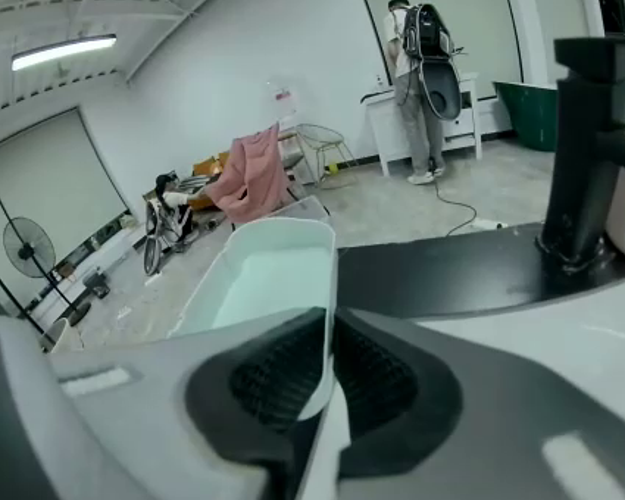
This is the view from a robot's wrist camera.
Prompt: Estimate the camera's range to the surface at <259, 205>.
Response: That's 172.8cm.

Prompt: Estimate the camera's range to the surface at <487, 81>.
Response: That's 150.5cm.

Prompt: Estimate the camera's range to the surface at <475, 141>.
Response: That's 152.6cm.

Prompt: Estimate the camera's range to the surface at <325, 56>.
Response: That's 178.1cm.

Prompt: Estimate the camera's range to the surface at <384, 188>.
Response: That's 186.9cm.

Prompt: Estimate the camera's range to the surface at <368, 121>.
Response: That's 211.5cm.

